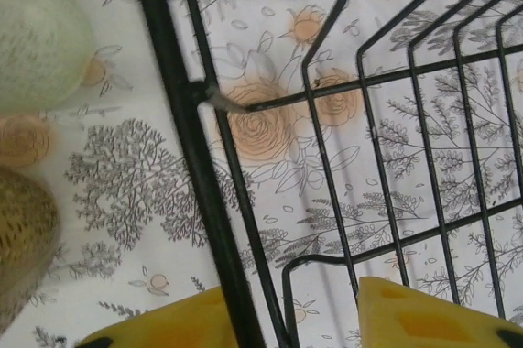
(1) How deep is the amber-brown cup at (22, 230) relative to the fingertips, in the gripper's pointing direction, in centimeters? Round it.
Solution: 3 cm
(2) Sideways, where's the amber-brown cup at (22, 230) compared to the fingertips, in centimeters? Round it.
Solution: left 9 cm
